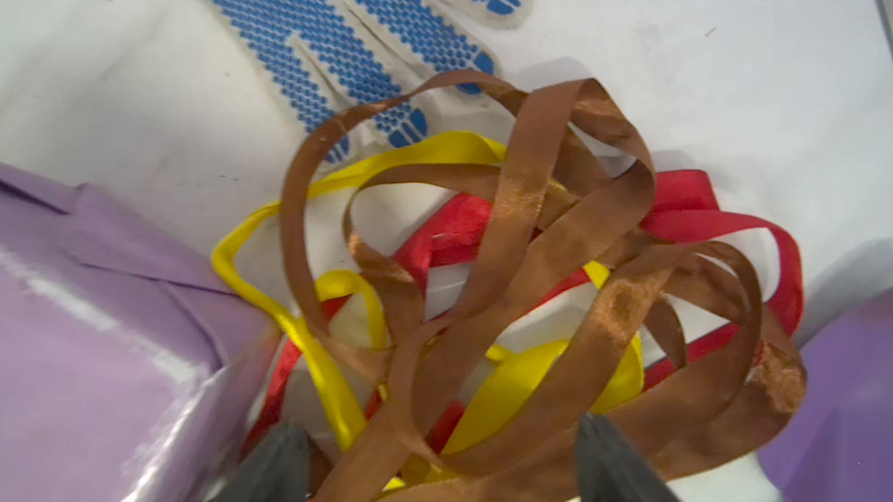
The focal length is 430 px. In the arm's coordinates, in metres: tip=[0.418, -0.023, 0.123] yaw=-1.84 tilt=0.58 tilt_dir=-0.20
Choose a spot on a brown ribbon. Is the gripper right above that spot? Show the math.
Brown ribbon: at (724, 404)
Spot straight below the gripper: (448, 352)
Error right in the picture ≈ 0.104 m
Error up in the picture ≈ -0.014 m
Picture right, in the arm's axes = (cos(yaw), sin(yaw)) = (cos(-1.84), sin(-1.84)) = (-0.266, -0.964)
Picture up, in the arm's axes = (-sin(yaw), cos(yaw)) = (0.964, -0.266)
Move = error right · picture right + error up · picture up = 0.104 · (-0.266, -0.964) + (-0.014) · (0.964, -0.266) = (-0.041, -0.097) m
Goal = tip + move = (0.418, -0.023) + (-0.041, -0.097) = (0.377, -0.120) m
Length of the move = √((-0.041)² + (-0.097)²) = 0.105 m
Lined up (within 0.02 m)? 0.105 ≥ 0.02, so no
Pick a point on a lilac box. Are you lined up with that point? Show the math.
Lilac box: at (49, 356)
Spot straight below the gripper: (448, 352)
Error right in the picture ≈ -0.117 m
Error up in the picture ≈ 0.009 m
Picture right, in the arm's axes = (cos(yaw), sin(yaw)) = (cos(-1.84), sin(-1.84)) = (-0.266, -0.964)
Picture up, in the arm's axes = (-sin(yaw), cos(yaw)) = (0.964, -0.266)
Move = error right · picture right + error up · picture up = -0.117 · (-0.266, -0.964) + 0.009 · (0.964, -0.266) = (0.040, 0.110) m
Goal = tip + move = (0.418, -0.023) + (0.040, 0.110) = (0.458, 0.087) m
Length of the move = √(0.040² + 0.110²) = 0.117 m
Lined up (within 0.02 m)? 0.117 ≥ 0.02, so no
